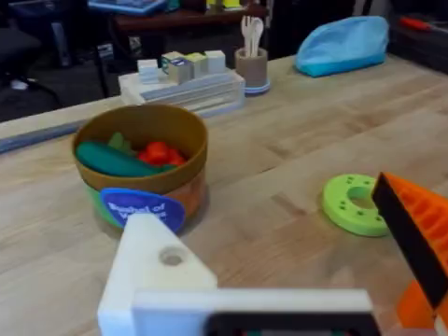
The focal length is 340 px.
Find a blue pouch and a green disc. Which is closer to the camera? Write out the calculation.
Blue pouch: at (343, 47), depth: about 69.9 cm
Green disc: at (355, 216), depth: about 36.9 cm
Depths: 36.9 < 69.9
Answer: green disc
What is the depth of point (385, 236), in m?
0.371
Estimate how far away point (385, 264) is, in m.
0.343
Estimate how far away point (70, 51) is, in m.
2.948
